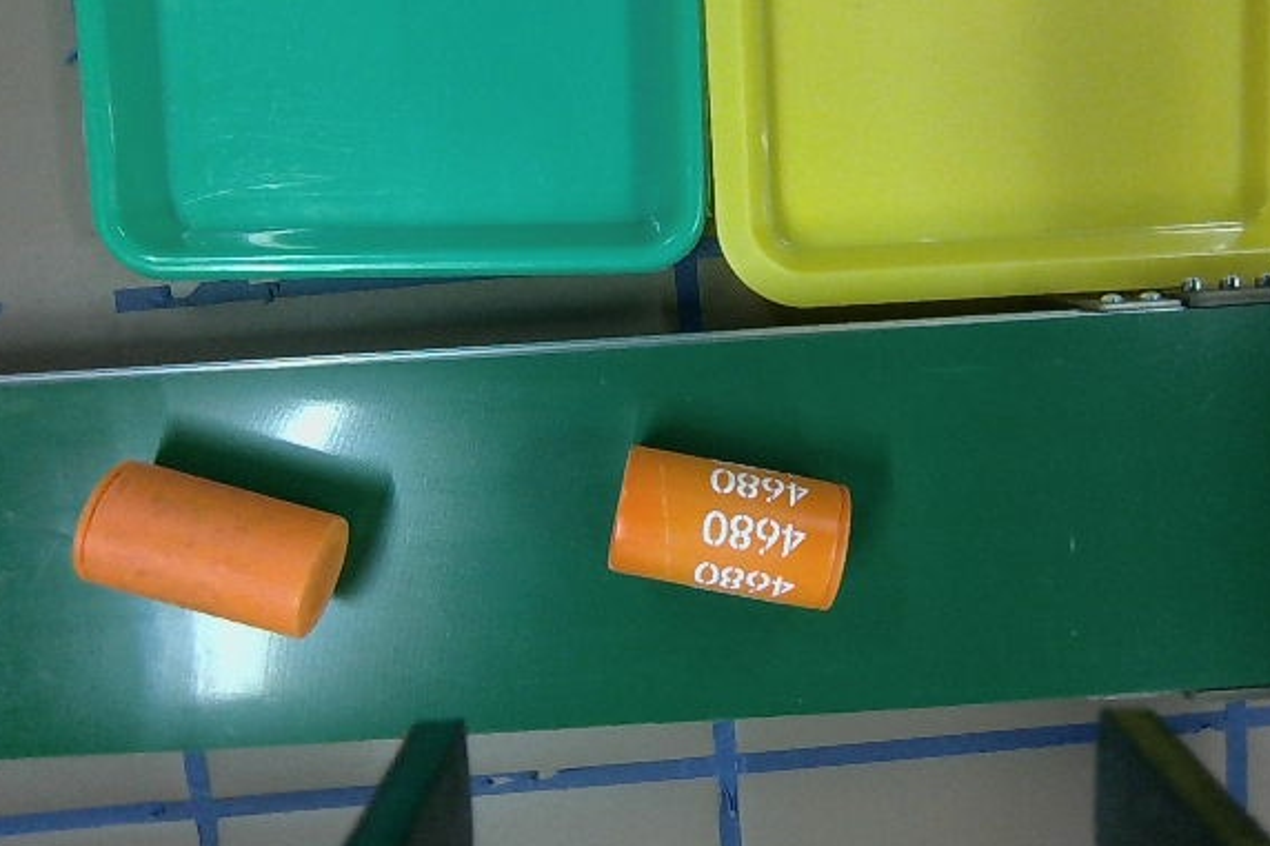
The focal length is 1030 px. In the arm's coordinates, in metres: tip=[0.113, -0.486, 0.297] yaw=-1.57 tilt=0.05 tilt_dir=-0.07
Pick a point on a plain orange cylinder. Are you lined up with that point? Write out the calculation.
Plain orange cylinder: pixel (165, 534)
Spot straight below the gripper: (733, 492)
Error right in the image ~ -0.205 m
Error up in the image ~ -0.012 m
Image right, in the arm's axes = (cos(yaw), sin(yaw)) = (cos(-1.57), sin(-1.57)) = (0.001, -1.000)
Image up, in the arm's axes = (-sin(yaw), cos(yaw)) = (1.000, 0.001)
Move = error right * image right + error up * image up = -0.205 * (0.001, -1.000) + (-0.012) * (1.000, 0.001) = (-0.012, 0.205) m
Goal = tip + move = (0.113, -0.486) + (-0.012, 0.205) = (0.101, -0.281) m
Length of the move = sqrt((-0.012)**2 + 0.205**2) = 0.205 m
Lined up (within 0.02 m)? 0.205 >= 0.02, so no
